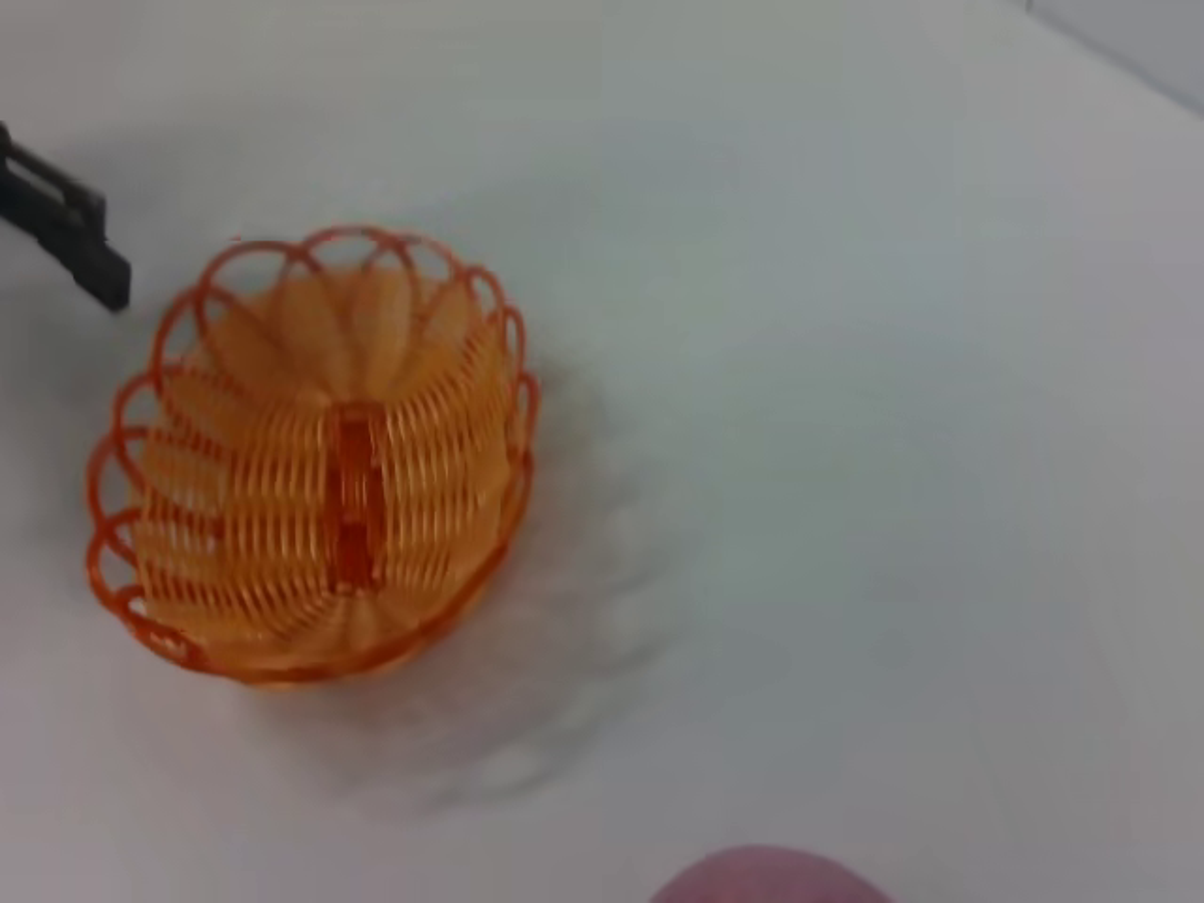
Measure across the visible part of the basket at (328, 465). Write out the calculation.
Actual size ≈ 12.4 cm
Edges: (93, 456), (531, 456)
Size in the image = 531 − 93 = 438 px
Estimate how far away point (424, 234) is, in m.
0.45
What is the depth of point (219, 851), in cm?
29.2
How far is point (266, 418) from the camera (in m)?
0.38
